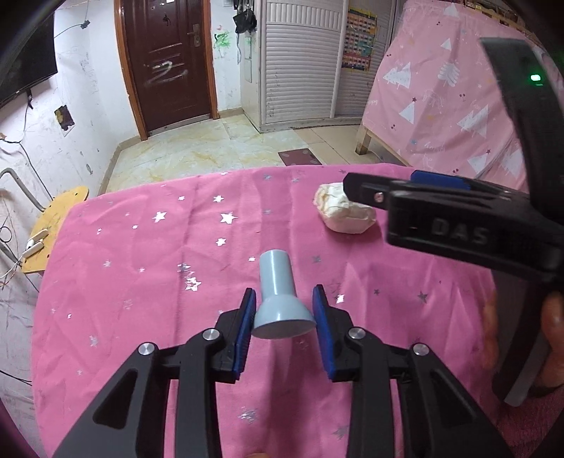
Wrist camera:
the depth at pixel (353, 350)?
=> 0.071 metres
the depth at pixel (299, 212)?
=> 0.209 metres
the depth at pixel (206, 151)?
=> 1.618 metres
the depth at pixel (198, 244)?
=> 0.182 metres
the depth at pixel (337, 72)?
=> 1.497 metres
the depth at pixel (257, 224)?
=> 0.199 metres
